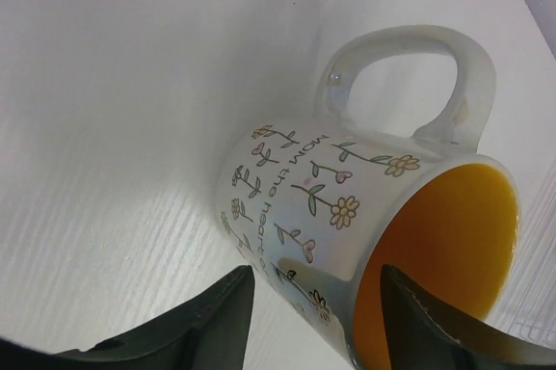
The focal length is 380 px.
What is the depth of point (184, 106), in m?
0.176
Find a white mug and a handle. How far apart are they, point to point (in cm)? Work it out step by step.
White mug: at (311, 191), depth ~ 12.9 cm
Handle: at (459, 124), depth ~ 12.4 cm
Gap in the image plane ~ 5.3 cm
Depth gap = 12.9 - 12.4 = 0.5 cm
Total distance = sqrt(gap in the image plane**2 + depth gap**2) = sqrt(5.3**2 + 0.5**2) = 5.3 cm
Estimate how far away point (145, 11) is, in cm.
15.5
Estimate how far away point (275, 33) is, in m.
0.187
